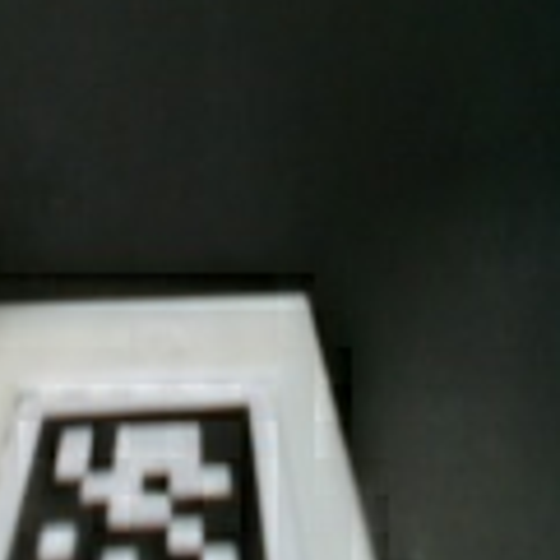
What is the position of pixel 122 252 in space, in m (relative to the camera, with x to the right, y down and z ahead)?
(-0.019, -0.002, 0.088)

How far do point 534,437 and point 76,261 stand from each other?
0.06 m

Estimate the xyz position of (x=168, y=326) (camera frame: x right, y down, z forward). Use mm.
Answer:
(-13, 3, 82)

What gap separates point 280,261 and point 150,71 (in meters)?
0.02

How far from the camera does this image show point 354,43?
3.40 inches

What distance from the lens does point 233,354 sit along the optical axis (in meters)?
0.08

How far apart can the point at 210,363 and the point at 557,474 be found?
50mm

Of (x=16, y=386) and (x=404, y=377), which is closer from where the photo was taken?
(x=16, y=386)

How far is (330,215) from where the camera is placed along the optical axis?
0.09m

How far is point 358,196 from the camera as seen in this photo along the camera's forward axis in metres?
0.09

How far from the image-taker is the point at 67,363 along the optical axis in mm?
76

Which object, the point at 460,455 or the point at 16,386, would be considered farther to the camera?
the point at 460,455

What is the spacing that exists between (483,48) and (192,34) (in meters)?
0.03

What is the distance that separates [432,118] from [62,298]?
46 mm

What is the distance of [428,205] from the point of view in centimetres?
9.1

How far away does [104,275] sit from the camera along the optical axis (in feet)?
0.29

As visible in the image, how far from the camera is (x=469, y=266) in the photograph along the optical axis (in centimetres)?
9.3

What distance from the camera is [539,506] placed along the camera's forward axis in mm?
100

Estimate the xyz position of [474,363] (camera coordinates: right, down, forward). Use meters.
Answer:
(0.024, 0.006, 0.096)
